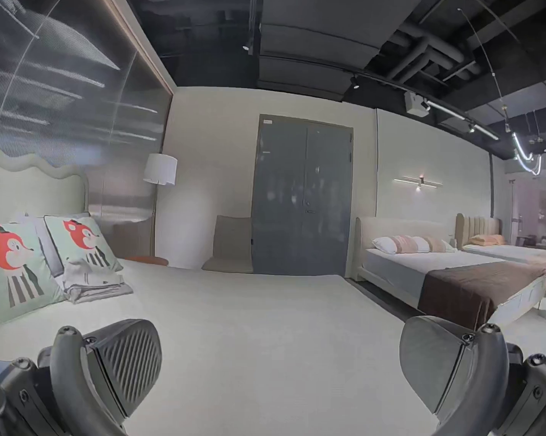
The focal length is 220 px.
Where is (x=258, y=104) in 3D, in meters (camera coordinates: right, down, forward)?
(-0.223, -1.672, 2.916)

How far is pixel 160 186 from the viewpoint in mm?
2804

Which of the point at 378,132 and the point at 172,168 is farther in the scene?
the point at 378,132

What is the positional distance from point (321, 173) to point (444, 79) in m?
3.02

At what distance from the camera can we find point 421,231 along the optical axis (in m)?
2.94

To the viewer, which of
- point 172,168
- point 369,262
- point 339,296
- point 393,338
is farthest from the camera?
point 369,262

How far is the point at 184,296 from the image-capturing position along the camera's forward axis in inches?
35.99

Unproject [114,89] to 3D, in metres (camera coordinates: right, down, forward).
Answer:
(-1.512, -1.191, 1.448)

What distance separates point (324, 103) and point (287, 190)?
1496mm

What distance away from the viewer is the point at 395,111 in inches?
123.29

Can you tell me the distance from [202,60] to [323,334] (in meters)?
3.91

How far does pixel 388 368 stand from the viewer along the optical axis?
0.46 metres

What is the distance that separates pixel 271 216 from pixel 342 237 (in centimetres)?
110.3

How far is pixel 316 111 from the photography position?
9.820 ft

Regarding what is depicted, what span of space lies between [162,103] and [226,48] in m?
1.45

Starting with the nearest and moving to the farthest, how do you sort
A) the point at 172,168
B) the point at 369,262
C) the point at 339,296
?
the point at 339,296
the point at 172,168
the point at 369,262

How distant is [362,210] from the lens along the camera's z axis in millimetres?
3098

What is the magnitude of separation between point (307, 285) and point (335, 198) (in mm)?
2075

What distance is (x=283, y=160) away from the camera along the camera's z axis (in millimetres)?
2979

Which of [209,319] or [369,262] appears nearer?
[209,319]

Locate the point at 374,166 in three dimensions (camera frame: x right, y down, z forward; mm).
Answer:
(1577, -800, 3094)

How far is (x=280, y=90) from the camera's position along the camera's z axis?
291.7cm

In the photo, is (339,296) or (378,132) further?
(378,132)
